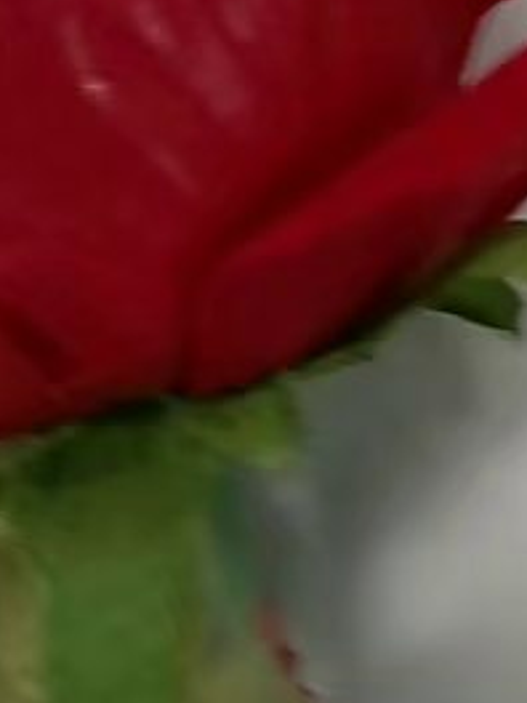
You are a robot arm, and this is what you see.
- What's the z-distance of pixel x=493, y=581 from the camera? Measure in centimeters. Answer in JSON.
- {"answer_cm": 11.9}
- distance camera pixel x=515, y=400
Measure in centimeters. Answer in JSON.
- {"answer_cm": 12.1}
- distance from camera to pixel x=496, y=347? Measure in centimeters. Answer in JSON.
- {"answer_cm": 12.2}
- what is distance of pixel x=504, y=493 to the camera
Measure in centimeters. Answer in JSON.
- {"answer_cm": 12.0}
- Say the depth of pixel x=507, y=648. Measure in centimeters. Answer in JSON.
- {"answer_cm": 11.8}
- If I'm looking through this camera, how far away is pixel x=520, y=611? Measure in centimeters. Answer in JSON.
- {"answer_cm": 11.9}
